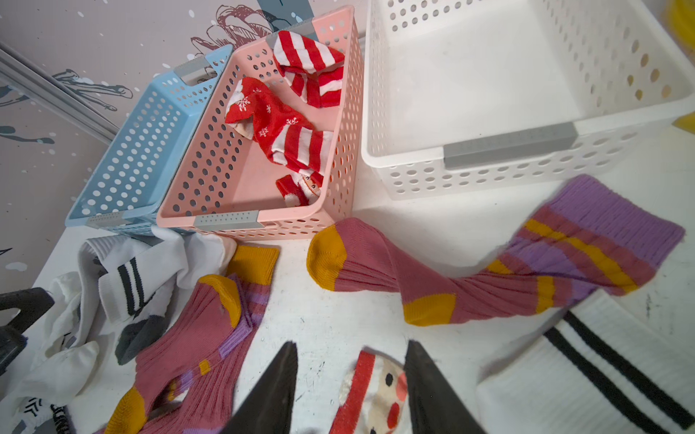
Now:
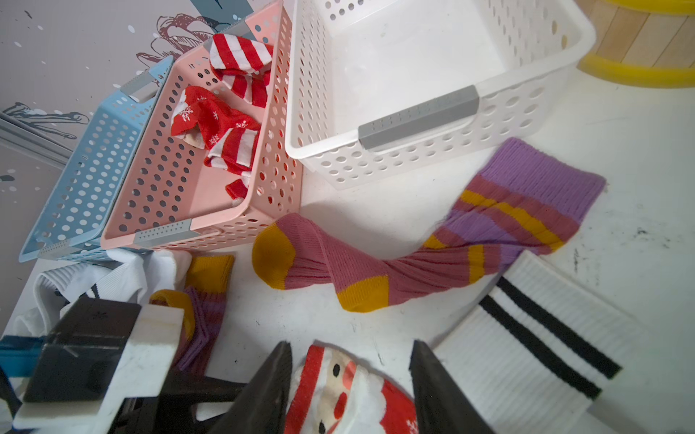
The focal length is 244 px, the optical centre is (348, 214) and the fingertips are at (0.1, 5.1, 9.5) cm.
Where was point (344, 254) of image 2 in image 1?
[413, 267]
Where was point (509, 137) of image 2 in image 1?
[581, 173]
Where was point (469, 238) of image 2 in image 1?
[537, 268]
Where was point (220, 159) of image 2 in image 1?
[282, 155]
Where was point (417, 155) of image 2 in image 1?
[486, 178]
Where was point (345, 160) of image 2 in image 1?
[415, 174]
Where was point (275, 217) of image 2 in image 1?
[335, 220]
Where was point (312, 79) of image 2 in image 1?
[378, 89]
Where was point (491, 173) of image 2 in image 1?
[560, 206]
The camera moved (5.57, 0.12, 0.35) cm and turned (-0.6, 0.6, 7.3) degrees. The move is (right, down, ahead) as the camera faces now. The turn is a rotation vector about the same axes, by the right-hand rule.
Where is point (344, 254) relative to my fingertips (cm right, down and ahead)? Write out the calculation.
Match in image 1: (413, 267)
Lens distortion: small
Without the rotation = (413, 267) rotated by (0.6, -0.6, -7.3) degrees = (416, 256)
Parallax in x = 416 - 344 = 72 px
Pixels from centre = 416 - 348 = 68 px
Depth = (focal length * move right - pixels from centre * move ahead) / parallax = (244 * 5.57 - 68 * 0.35) / 72 = (1359.08 - 23.8) / 72 = 1335.28 / 72 = 18.5 cm
Right of the camera = (x - centre x) * depth / focal length = (344 - 348) * 18.5 / 244 = -0.3 cm
Down from the camera = (y - centre y) * depth / focal length = (254 - 214) * 18.5 / 244 = 3.0 cm
From the fingertips = (right, down, depth) - fingertips = (-0.3, 3.0, 18.5) - (0.1, 5.1, 9.5) = (-0.4, -2.1, 9.0) cm
Between the fingers? no
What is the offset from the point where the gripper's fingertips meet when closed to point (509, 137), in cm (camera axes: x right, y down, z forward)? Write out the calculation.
Match in image 1: (581, 173)
Lens distortion: small
Without the rotation = (581, 173) rotated by (0.6, -0.6, -7.3) degrees = (570, 142)
Parallax in x = 570 - 509 = 61 px
Pixels from centre = 570 - 348 = 222 px
Depth = (focal length * move right - pixels from centre * move ahead) / parallax = (244 * 5.57 - 222 * 0.35) / 61 = (1359.08 - 77.7) / 61 = 1281.38 / 61 = 21.0 cm
Right of the camera ~ 13.9 cm
Down from the camera ~ -6.2 cm
From the fingertips = (right, down, depth) - fingertips = (13.9, -6.2, 21.0) - (0.1, 5.1, 9.5) = (13.8, -11.3, 11.5) cm
Between the fingers? no
